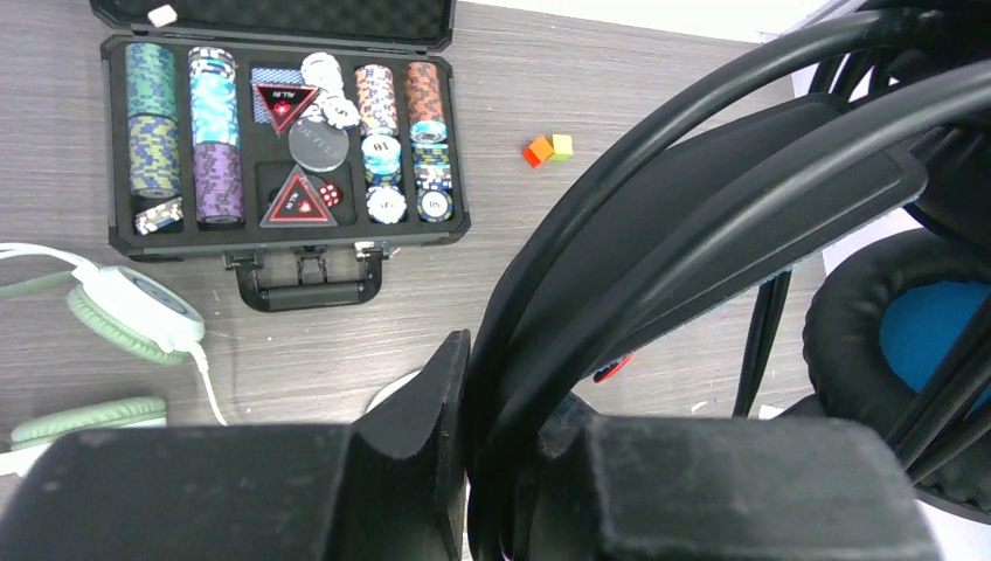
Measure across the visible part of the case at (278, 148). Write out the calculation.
Actual size ≈ 33.0 cm
Edges: (109, 161), (457, 135)
Apparent size = √((457 − 109)² + (161 − 135)²) = 349 px
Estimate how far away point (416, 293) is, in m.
0.575
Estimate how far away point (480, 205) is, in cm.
61.6
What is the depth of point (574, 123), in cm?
68.0
